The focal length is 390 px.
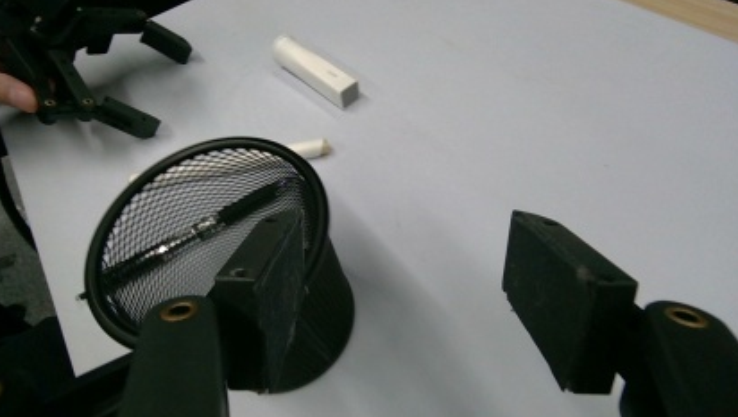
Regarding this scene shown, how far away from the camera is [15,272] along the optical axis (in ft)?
3.086

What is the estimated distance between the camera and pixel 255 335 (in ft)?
0.228

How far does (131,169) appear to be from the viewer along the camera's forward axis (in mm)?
299

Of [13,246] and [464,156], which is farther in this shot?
[13,246]

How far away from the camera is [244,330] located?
69 millimetres

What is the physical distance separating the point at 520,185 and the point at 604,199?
0.167ft

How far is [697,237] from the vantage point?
0.736ft

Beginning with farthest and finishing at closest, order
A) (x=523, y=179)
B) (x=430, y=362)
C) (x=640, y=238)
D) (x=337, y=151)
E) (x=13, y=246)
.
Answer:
1. (x=13, y=246)
2. (x=337, y=151)
3. (x=523, y=179)
4. (x=640, y=238)
5. (x=430, y=362)

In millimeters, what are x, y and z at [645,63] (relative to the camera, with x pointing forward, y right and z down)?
(306, 219, -115)

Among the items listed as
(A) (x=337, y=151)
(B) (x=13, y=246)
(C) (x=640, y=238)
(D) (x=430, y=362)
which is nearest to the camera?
(D) (x=430, y=362)

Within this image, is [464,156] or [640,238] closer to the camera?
[640,238]

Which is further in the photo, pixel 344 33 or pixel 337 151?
pixel 344 33

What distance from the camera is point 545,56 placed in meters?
0.323

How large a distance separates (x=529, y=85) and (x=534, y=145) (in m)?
0.064

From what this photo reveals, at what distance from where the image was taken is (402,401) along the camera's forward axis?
19.3 centimetres

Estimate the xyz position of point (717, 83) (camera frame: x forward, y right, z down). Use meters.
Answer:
(0.287, 0.257, -0.093)

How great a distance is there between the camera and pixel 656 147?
262 millimetres

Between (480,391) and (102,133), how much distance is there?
34.5 centimetres

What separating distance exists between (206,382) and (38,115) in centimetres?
31.2

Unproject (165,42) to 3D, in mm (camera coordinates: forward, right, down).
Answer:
(351, -185, -152)

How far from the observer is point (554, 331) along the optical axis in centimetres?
8.0

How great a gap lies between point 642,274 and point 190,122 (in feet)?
1.100

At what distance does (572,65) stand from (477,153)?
0.406 feet
